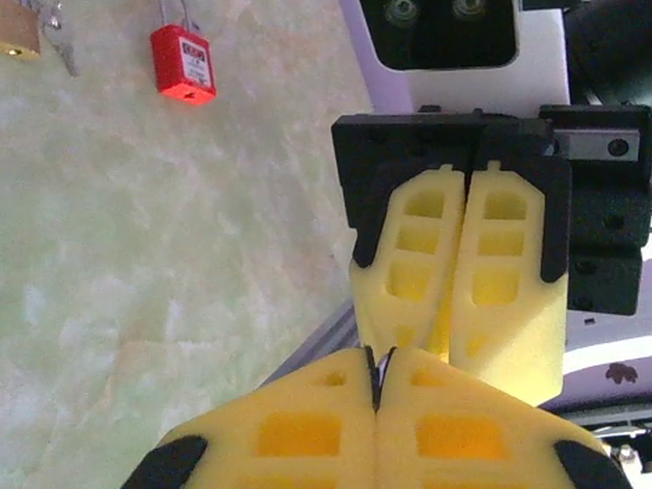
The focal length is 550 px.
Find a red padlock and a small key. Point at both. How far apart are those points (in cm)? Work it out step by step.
Red padlock: pixel (181, 52), depth: about 36.8 cm
Small key: pixel (57, 29), depth: about 30.1 cm
Offset across the image: about 4.6 cm
Depth offset = 36.8 - 30.1 = 6.7 cm
Total distance = sqrt(offset across the image^2 + depth offset^2) = sqrt(4.6^2 + 6.7^2) = 8.1 cm
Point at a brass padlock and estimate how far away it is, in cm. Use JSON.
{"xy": [11, 34], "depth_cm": 26.4}
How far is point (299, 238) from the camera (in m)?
0.487
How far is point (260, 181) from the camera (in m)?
0.454
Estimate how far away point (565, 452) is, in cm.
6.1
